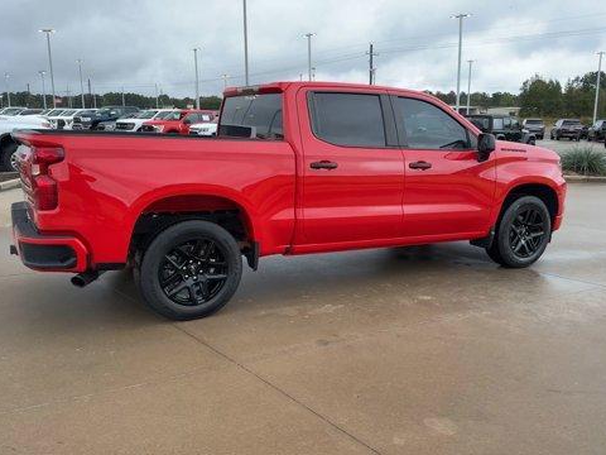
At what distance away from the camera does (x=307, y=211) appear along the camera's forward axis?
17.5 feet

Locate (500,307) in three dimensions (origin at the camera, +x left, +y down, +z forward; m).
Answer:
(-1.70, 0.69, 5.45)

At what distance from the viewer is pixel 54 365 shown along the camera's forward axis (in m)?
4.13

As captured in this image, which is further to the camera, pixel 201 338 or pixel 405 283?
pixel 405 283

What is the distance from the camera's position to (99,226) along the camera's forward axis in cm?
448

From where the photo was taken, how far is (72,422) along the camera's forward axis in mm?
3388

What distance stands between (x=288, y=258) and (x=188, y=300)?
236 cm

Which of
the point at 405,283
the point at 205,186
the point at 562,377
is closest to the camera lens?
the point at 562,377

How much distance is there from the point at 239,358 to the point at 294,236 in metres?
1.37

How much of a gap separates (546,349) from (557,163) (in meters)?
3.14

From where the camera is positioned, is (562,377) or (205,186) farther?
(205,186)

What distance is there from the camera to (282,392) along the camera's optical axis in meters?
3.78

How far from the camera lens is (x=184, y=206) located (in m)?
4.96

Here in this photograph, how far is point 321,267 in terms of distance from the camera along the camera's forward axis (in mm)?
6830

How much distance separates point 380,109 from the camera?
582 cm

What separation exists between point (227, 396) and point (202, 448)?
59 centimetres

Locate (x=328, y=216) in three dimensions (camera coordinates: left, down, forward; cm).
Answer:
(-22, -9, 542)

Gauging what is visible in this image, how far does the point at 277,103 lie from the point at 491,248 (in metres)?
2.91

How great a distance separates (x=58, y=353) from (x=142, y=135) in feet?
5.36

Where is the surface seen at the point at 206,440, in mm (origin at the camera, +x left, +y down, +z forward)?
(493, 1086, 3228)

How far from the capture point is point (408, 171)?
5795 millimetres

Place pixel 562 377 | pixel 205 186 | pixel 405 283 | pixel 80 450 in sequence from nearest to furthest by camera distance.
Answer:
pixel 80 450, pixel 562 377, pixel 205 186, pixel 405 283
